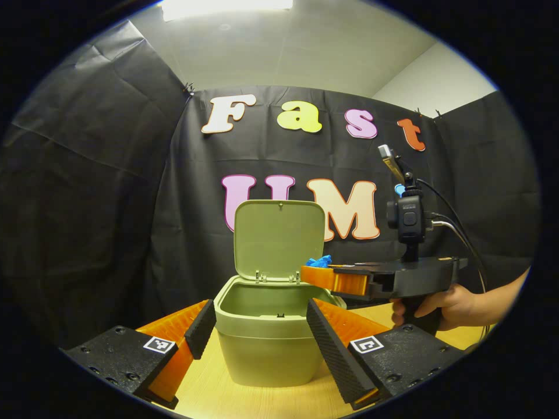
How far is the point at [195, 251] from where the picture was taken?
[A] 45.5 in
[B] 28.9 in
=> [B]
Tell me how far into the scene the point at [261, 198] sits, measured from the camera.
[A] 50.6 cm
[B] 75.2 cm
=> [B]
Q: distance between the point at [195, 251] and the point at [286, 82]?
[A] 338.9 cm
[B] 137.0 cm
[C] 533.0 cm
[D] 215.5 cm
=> [D]
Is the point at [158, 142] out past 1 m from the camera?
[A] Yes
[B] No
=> [B]
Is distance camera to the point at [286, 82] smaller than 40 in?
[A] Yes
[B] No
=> [B]
